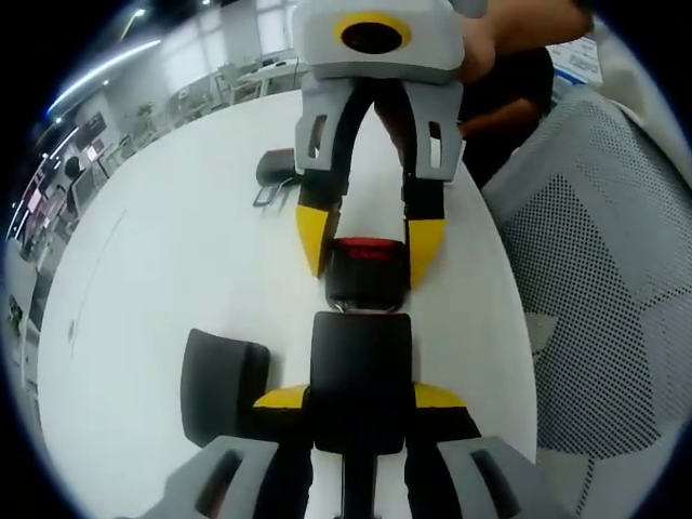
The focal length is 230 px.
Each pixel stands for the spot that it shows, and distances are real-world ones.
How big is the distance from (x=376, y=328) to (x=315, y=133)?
0.115 meters

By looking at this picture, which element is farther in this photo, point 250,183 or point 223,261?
point 250,183

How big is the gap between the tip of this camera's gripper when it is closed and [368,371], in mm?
23

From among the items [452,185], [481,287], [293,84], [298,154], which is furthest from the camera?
[293,84]

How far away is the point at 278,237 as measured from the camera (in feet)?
0.589

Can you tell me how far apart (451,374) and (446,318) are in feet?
0.125

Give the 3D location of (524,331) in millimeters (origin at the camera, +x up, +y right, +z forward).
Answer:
(-43, 128, 136)

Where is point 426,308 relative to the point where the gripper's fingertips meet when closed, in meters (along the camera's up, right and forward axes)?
(0.035, 0.044, 0.033)

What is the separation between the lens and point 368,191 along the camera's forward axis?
8.09 inches

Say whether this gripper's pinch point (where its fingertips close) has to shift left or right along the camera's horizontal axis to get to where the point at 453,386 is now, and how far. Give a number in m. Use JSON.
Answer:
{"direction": "right", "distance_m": 0.057}

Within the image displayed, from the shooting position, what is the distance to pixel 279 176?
0.201 meters

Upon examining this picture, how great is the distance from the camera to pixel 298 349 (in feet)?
0.442

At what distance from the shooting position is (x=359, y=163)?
0.753 feet

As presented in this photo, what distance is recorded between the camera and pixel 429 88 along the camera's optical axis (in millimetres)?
88

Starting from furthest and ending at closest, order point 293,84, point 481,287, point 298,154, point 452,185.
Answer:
point 293,84 > point 452,185 > point 481,287 > point 298,154

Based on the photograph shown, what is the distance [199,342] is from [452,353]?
0.161 meters

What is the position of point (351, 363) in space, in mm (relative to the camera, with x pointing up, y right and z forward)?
(-41, -2, 100)

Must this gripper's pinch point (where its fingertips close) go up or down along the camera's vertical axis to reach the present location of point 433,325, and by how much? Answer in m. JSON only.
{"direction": "up", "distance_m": 0.025}

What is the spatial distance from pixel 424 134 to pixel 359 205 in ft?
0.329

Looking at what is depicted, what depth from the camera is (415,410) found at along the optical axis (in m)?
0.078

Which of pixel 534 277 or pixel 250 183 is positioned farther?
pixel 250 183

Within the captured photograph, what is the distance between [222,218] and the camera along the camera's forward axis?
19.3cm

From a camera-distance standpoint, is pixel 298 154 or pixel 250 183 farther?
pixel 250 183

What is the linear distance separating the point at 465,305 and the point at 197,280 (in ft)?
0.694

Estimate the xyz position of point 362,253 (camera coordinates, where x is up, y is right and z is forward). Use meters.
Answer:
(0.012, 0.004, 0.138)

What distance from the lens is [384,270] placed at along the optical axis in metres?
0.136

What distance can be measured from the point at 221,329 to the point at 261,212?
0.367 feet
